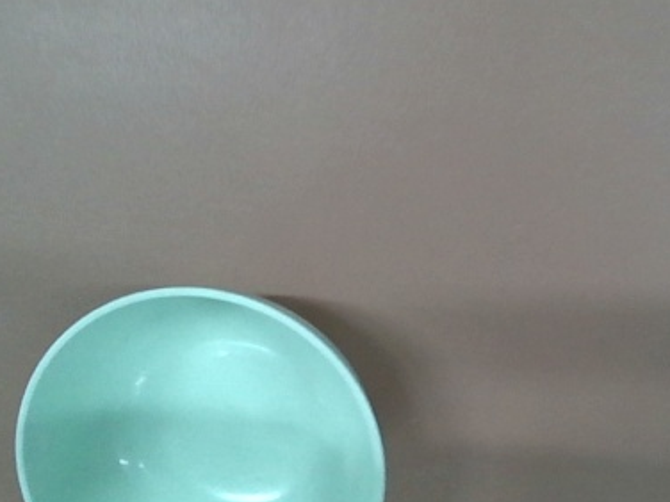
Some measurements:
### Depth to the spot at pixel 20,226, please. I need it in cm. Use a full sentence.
The z-distance from the camera to the spot at pixel 20,226 is 30.7 centimeters.

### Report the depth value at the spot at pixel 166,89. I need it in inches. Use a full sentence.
The distance between the lens and the spot at pixel 166,89 is 11.4 inches.

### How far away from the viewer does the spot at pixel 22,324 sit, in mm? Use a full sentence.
The camera is separated from the spot at pixel 22,324 by 313 millimeters.

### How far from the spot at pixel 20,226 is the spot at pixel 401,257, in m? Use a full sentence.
Measured point to point, the spot at pixel 401,257 and the spot at pixel 20,226 are 0.162 meters apart.

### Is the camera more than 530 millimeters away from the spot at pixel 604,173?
no

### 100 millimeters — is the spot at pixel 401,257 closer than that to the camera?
no

